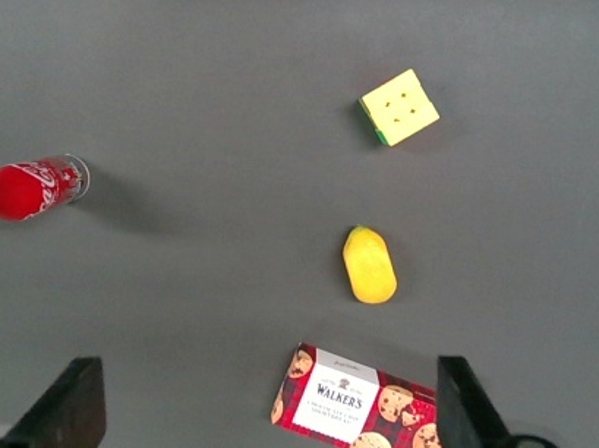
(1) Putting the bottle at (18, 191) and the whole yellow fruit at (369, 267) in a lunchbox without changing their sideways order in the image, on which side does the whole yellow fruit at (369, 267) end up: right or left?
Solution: Right.
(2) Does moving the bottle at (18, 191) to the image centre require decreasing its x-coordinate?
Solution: No.
